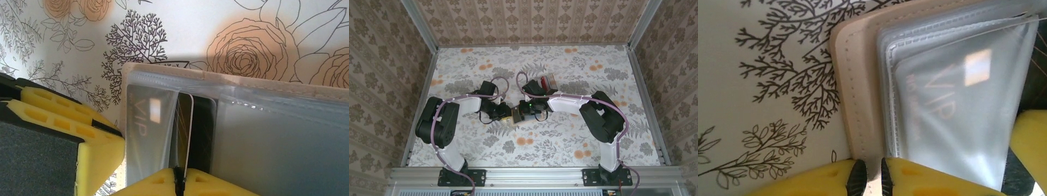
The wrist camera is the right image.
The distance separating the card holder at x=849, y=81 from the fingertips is 3.6 cm.
